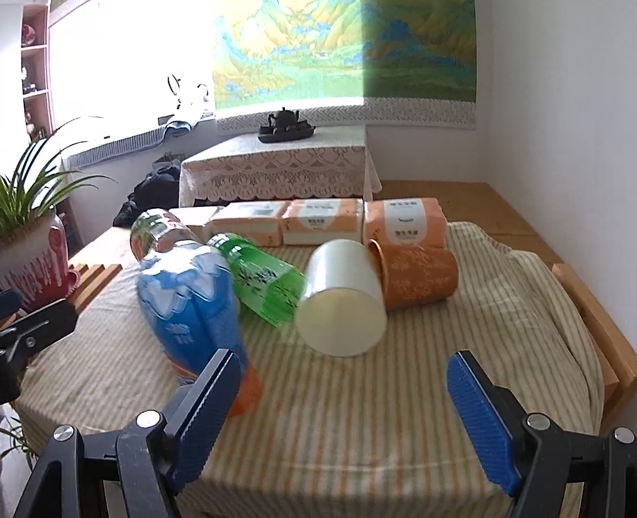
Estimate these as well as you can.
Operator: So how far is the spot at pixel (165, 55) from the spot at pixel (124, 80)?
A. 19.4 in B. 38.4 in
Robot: A
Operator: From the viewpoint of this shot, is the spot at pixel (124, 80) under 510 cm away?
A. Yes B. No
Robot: A
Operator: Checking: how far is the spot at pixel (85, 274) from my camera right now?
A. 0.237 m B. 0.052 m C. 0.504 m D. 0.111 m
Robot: C
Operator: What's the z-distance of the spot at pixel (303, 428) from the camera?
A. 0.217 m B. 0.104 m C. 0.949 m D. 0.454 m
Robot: A
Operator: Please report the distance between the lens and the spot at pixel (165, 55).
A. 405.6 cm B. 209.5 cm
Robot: B
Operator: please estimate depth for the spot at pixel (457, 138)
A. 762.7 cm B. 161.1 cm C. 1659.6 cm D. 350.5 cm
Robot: B
